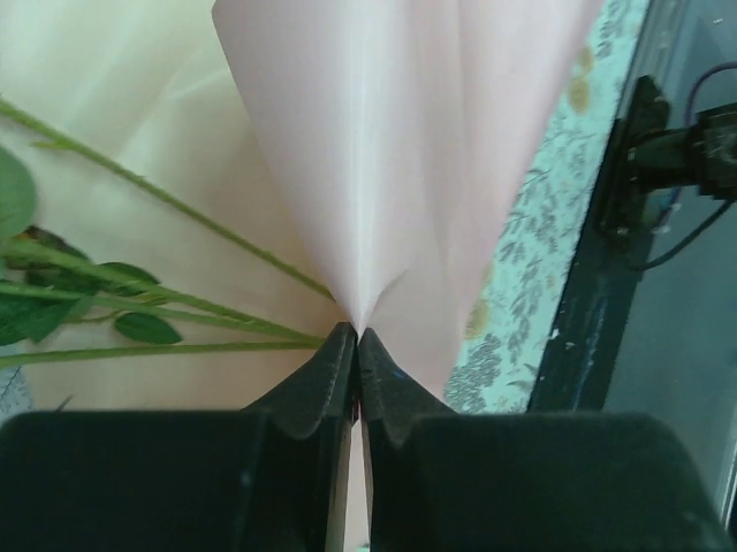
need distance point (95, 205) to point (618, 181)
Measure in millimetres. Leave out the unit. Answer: 498
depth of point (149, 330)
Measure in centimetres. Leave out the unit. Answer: 25.5
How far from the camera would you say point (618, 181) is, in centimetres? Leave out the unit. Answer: 49.0
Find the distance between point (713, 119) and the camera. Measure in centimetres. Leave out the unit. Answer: 41.2
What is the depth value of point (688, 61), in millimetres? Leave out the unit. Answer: 568
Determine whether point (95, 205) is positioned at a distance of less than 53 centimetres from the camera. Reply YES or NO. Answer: YES
